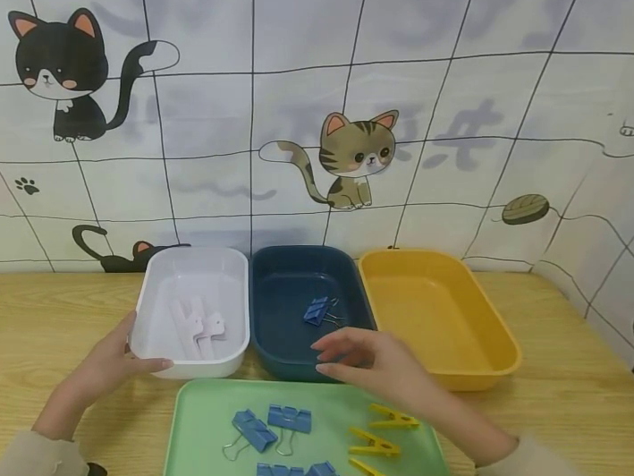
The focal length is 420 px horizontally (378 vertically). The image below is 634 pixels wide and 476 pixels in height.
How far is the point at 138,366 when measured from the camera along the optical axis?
47.2cm

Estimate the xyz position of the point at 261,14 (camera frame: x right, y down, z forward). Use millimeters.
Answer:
(-59, -272, 456)

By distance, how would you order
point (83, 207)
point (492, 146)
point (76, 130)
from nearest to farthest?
point (76, 130), point (83, 207), point (492, 146)

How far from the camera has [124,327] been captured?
19.58 inches

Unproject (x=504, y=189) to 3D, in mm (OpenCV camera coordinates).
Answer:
(265, -80, 703)

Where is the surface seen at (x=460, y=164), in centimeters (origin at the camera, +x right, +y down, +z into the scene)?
(19.8, -11.7, 66.9)

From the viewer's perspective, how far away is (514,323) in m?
0.71

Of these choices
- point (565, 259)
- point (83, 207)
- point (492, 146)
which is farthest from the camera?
point (565, 259)

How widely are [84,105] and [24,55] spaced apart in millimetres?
87

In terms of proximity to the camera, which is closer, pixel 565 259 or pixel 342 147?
pixel 342 147

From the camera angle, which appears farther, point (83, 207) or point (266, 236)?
point (266, 236)

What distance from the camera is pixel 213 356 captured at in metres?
0.57

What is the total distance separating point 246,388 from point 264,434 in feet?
0.25

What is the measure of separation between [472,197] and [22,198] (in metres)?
0.67

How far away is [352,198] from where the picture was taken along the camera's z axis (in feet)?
2.16

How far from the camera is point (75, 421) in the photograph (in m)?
0.38

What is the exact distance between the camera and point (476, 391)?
586mm

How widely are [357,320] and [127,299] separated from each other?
36.6 centimetres

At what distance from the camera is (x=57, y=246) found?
2.073 ft

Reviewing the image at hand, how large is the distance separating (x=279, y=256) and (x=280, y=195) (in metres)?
0.13

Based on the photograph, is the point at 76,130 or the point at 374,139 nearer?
the point at 76,130

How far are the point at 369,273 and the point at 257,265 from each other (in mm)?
177

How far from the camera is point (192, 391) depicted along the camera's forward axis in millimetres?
531
